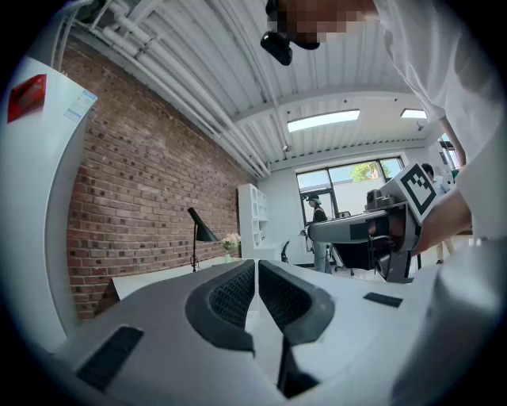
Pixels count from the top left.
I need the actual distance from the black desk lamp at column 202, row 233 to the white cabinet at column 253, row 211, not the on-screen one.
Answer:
56.7 inches.
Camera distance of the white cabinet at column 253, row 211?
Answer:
83.2 inches.
